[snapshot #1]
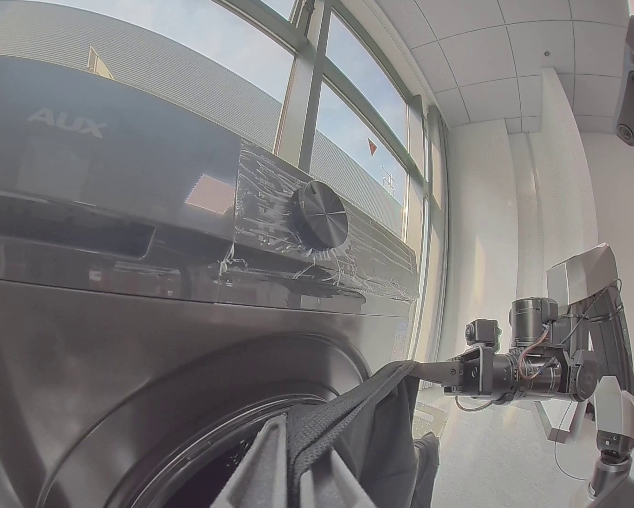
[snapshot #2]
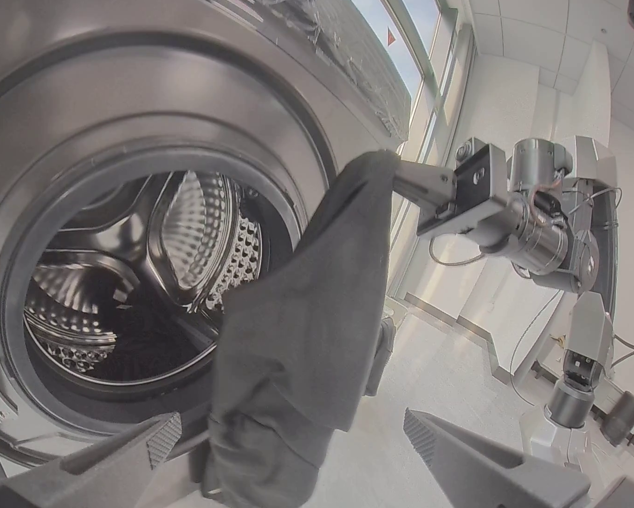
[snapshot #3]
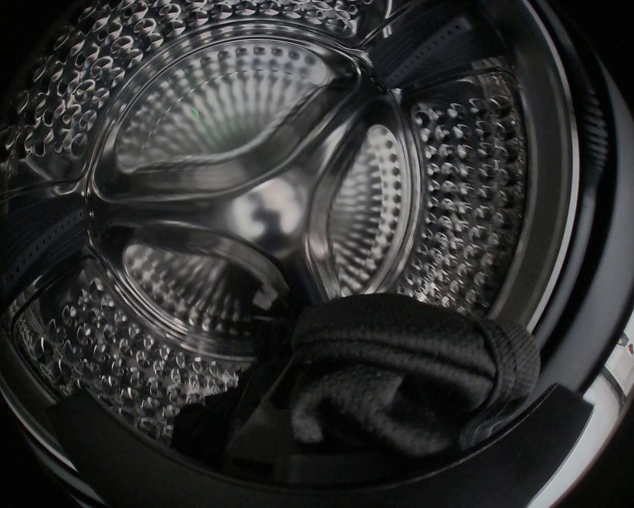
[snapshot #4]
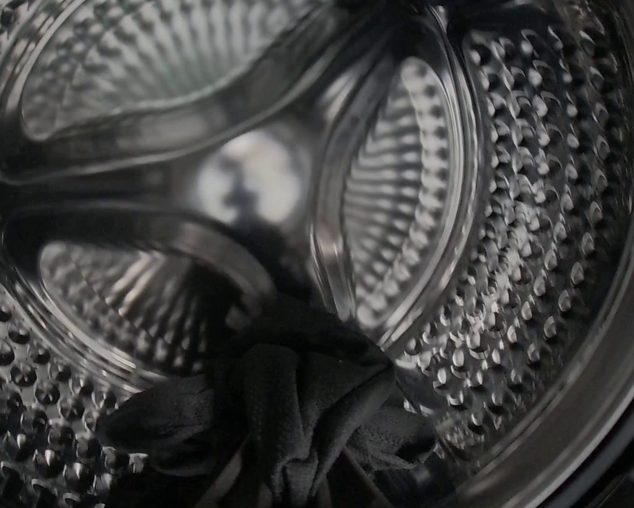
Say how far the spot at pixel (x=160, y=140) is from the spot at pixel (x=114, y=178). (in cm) ~4.7 centimeters
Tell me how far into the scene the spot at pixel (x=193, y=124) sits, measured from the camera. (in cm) Roughly 14.5 centimeters.
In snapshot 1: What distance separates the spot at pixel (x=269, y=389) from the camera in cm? Around 18.4 centimeters.
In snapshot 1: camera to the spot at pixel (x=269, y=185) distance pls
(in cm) 17.9 centimeters.
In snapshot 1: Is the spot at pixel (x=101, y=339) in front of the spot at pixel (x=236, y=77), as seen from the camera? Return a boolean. true
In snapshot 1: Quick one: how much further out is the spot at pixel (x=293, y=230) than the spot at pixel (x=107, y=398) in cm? My estimate is 10.1 centimeters.
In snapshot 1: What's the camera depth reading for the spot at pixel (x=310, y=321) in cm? Estimated at 20.9 centimeters.
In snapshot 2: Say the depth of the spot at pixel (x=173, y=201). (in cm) Somewhere near 41.4 centimeters.
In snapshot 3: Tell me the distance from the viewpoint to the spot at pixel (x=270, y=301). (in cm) The spot at pixel (x=270, y=301) sits about 27.1 centimeters away.
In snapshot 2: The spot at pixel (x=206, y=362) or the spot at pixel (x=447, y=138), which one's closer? Pretty sure it's the spot at pixel (x=206, y=362).
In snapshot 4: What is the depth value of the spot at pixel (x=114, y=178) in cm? Estimated at 14.3 centimeters.
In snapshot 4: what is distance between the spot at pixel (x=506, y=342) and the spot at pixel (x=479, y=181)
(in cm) My estimate is 16.9 centimeters.
